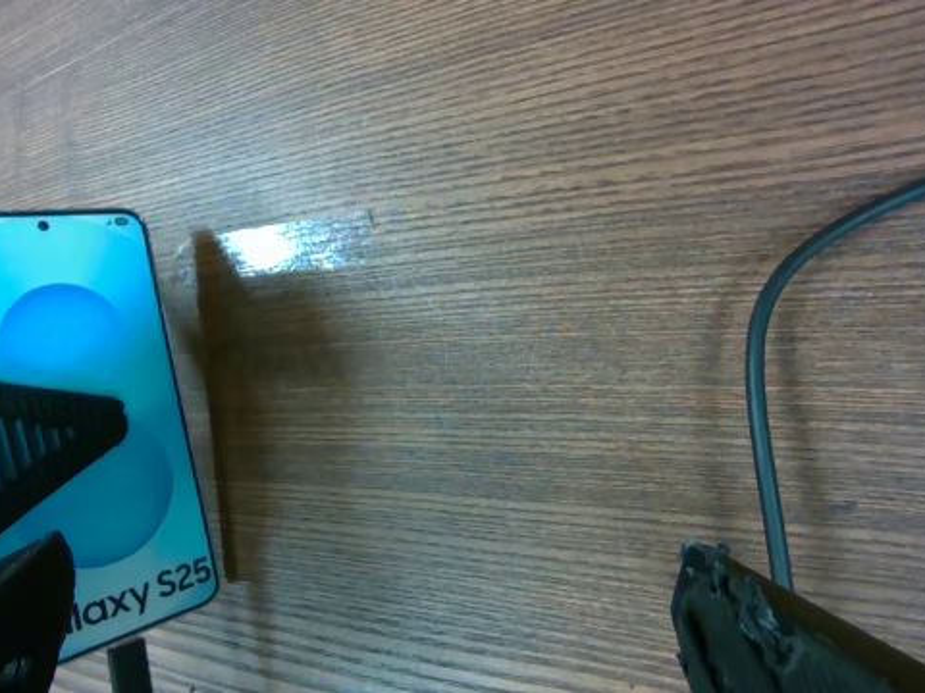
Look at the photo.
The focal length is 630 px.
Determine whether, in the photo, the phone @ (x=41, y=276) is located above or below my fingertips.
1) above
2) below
1
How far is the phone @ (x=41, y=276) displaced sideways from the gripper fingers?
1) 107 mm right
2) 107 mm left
2
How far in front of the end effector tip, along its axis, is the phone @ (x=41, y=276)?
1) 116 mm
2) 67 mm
1
